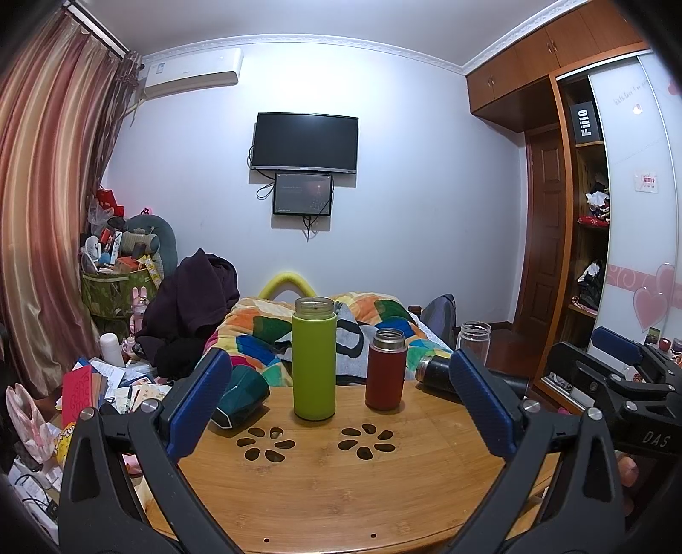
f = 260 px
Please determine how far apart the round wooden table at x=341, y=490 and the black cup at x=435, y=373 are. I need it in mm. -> 272
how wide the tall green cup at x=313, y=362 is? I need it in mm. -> 61
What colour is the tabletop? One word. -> Brown
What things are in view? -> Bottles, cups, a wooden table, a bed, wall screens, an air conditioner, curtains, a wardrobe
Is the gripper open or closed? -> The gripper is open.
